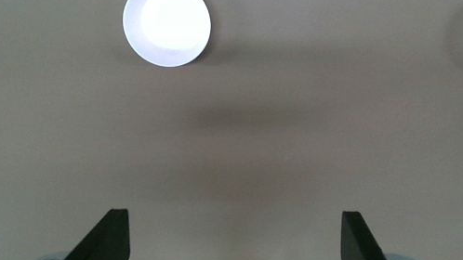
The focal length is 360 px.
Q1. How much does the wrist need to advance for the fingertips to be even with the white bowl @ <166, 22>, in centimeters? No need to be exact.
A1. 38 centimeters

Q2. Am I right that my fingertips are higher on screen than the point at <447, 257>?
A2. yes

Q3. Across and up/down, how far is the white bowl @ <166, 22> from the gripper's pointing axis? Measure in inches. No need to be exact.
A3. left by 5 inches, up by 5 inches

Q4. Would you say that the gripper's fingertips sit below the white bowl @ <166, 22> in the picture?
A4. yes

